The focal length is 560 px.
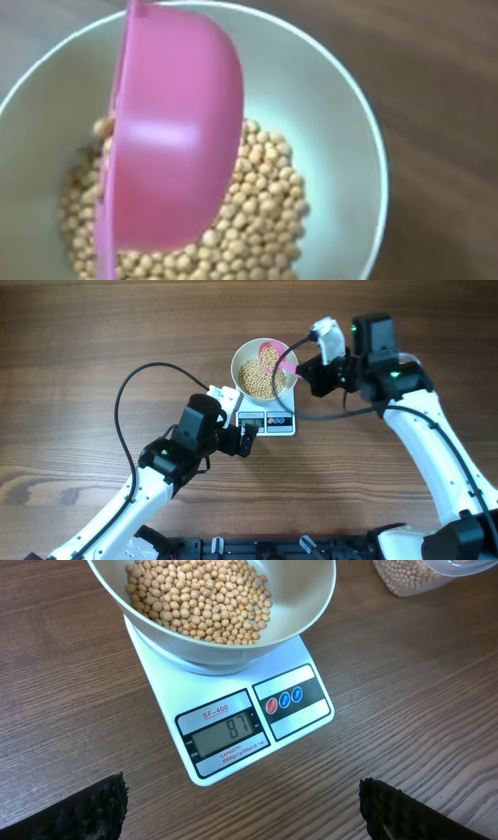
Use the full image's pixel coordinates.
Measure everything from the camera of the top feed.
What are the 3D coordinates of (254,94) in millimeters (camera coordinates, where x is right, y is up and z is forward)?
(1, 21, 269)

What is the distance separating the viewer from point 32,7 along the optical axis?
393 mm

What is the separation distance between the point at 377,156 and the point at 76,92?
142 millimetres

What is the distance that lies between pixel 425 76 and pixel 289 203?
0.124 metres

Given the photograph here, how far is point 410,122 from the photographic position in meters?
0.332

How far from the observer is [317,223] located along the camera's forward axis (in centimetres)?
26.2

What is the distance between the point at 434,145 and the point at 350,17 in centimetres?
9.3

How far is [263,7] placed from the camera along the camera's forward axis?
0.372m

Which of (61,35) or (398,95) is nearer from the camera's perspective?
(398,95)

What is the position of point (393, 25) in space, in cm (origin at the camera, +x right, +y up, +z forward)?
(8.0, 6.5, 35.8)

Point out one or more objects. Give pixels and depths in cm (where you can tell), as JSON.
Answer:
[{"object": "small round tan-yellow beans", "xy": [227, 247], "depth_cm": 26.0}, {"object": "deep round white bowl", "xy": [350, 120], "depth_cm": 23.1}, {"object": "pink plastic scoop", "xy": [173, 120]}]

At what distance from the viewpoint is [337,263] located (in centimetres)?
22.7

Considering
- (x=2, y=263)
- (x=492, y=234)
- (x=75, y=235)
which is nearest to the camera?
(x=2, y=263)

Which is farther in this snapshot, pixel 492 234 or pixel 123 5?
pixel 123 5

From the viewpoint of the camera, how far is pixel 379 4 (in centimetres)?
36.5

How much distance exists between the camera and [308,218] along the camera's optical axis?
26.6cm

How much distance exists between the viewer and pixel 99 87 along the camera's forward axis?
274 mm
